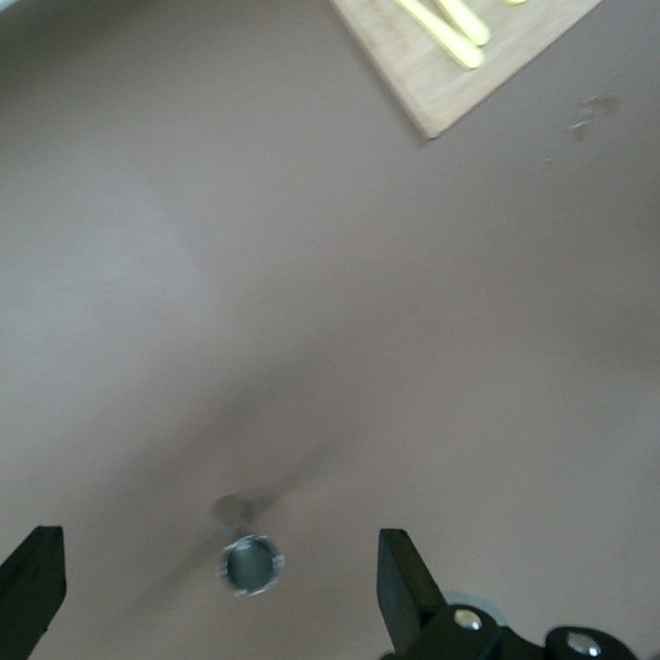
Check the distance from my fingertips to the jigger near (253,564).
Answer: Right now, the jigger near (253,564) is 41.1 cm from the gripper tips.
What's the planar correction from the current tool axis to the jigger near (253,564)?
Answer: The in-plane displacement from the gripper axis to the jigger near (253,564) amounts to 0.6 cm right and 20.2 cm down.
